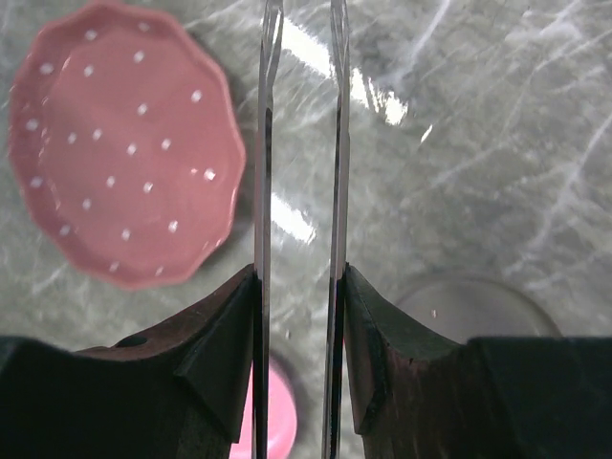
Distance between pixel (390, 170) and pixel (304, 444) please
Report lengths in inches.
8.7 inches
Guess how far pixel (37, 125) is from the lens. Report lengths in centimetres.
28.7 centimetres
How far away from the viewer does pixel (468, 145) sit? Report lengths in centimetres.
22.1 centimetres
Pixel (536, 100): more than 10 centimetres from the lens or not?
yes
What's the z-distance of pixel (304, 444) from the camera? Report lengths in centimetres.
29.3 centimetres
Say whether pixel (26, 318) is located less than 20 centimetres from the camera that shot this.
no
